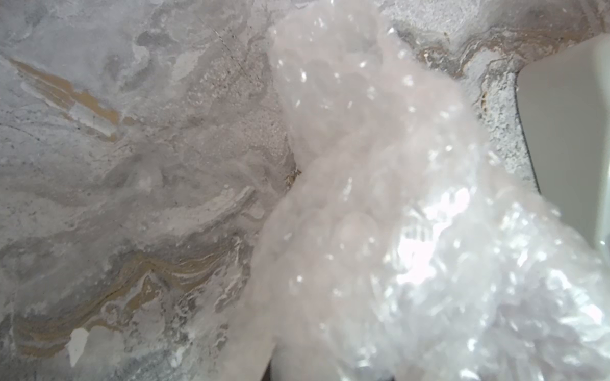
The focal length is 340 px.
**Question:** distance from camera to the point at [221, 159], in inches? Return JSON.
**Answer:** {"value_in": 6.2}

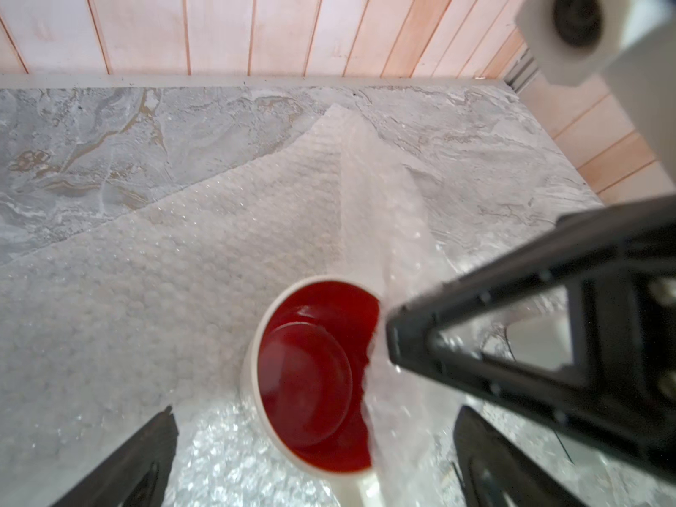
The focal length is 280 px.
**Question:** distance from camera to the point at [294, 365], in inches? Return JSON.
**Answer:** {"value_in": 7.9}

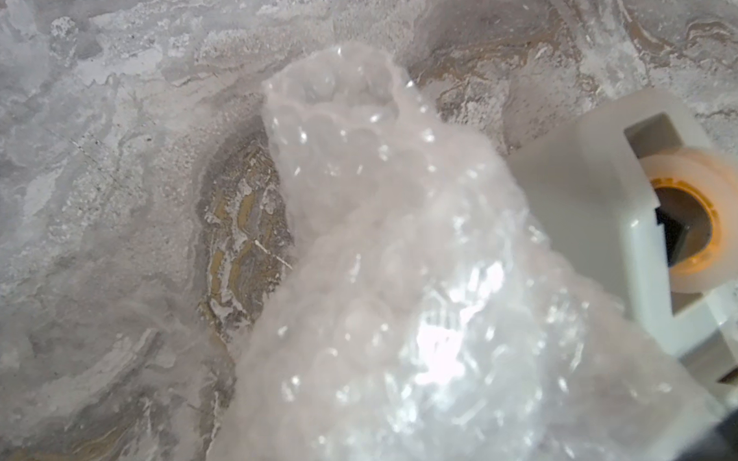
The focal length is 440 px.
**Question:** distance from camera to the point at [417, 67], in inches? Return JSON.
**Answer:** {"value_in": 7.9}

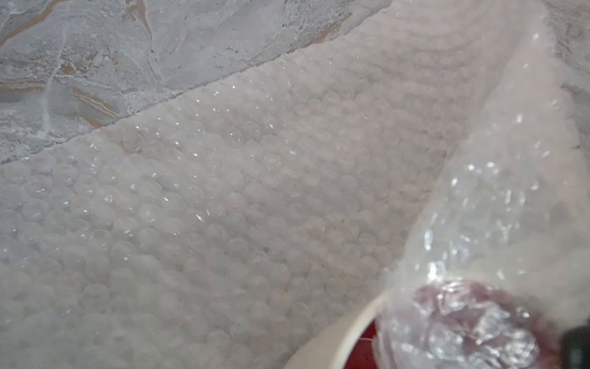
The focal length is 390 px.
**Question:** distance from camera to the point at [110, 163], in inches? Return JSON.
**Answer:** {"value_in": 7.0}

